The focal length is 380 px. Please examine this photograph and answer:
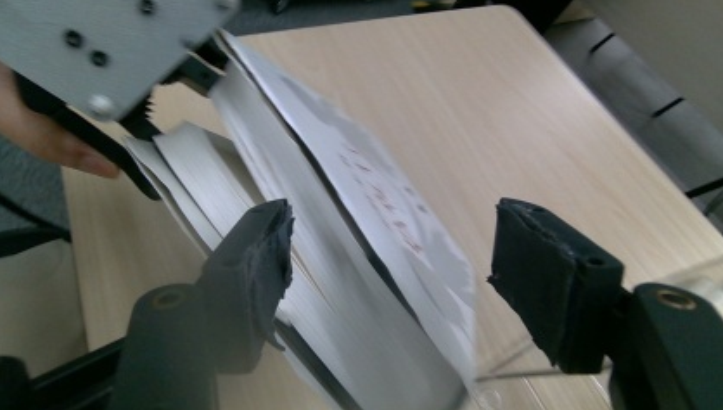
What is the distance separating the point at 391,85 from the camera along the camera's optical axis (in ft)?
1.383

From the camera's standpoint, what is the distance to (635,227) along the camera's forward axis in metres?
0.393

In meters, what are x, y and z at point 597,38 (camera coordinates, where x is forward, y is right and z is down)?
(1.592, 1.005, -0.708)

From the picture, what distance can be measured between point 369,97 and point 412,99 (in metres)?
0.050

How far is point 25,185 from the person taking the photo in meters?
0.896

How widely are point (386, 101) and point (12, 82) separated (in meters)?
0.317

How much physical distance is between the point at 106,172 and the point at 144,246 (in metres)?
0.126

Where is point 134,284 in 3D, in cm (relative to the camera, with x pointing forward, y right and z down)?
(27.1, -16.5, 5.8)

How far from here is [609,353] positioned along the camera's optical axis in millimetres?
71

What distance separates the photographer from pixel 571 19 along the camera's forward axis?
1.618 metres

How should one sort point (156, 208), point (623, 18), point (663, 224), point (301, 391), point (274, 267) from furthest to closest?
point (623, 18) > point (663, 224) > point (156, 208) > point (301, 391) > point (274, 267)

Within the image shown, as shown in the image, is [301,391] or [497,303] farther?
[497,303]

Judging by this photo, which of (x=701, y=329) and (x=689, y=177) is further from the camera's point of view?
(x=689, y=177)

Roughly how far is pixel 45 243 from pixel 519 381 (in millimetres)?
463

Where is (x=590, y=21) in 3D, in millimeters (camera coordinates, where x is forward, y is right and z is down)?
(1646, 1009, -809)

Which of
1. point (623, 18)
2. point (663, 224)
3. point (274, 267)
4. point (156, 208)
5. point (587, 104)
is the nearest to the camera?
point (274, 267)

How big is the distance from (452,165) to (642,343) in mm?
336

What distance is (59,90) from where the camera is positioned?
0.417ft

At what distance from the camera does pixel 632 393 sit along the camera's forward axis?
0.064 m

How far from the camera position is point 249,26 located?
132.0cm

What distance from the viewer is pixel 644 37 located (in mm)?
1258

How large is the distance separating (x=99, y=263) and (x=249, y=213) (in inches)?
9.70

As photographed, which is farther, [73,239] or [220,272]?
[73,239]
